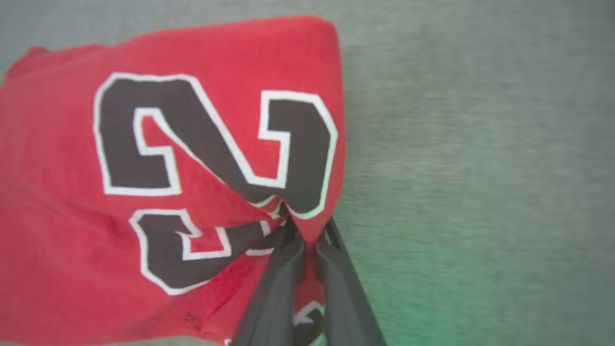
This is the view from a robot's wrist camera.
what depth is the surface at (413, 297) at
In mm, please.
Roughly 103mm
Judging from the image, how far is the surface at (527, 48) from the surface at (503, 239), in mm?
Roughly 92mm
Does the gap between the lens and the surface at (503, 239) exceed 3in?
Yes
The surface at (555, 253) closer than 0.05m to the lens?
No
